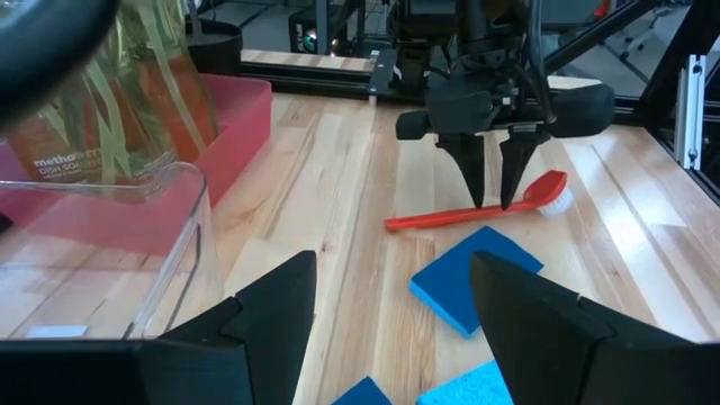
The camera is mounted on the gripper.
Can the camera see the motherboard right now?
no
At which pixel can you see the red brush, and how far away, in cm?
(x=459, y=215), 36.1 cm
